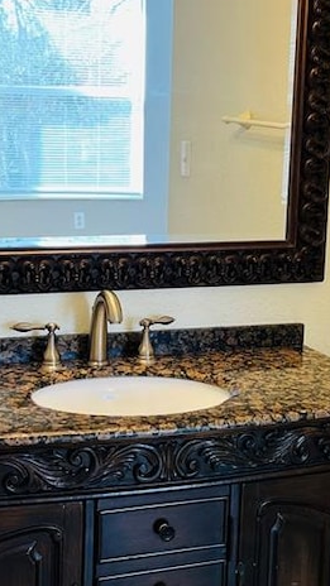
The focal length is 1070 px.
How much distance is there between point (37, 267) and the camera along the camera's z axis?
223 centimetres

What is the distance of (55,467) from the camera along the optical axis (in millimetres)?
1840

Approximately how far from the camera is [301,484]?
6.69 feet

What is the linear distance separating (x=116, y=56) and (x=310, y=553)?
3.59 ft

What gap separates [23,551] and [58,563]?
0.23 feet

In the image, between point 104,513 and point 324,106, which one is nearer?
point 104,513

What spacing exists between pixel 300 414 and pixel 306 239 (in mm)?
623

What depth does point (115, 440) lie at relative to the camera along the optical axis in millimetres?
1833

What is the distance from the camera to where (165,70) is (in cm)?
229

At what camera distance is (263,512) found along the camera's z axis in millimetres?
2014

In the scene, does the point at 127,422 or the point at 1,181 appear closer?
the point at 127,422

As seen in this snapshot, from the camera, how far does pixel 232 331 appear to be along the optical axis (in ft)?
7.95

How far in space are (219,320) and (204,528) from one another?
0.59 meters

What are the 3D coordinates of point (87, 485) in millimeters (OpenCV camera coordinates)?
(-136, 340, 1873)

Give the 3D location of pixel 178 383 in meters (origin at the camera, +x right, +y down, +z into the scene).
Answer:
(0.03, 0.19, 2.20)

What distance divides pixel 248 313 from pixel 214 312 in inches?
3.5

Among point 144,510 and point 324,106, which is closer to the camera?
point 144,510

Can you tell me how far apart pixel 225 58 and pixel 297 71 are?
0.17 meters

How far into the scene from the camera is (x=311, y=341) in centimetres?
254

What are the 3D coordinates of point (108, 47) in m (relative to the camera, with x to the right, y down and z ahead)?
(-0.12, -0.51, 2.24)

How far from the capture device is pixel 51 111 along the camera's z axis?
2217 millimetres
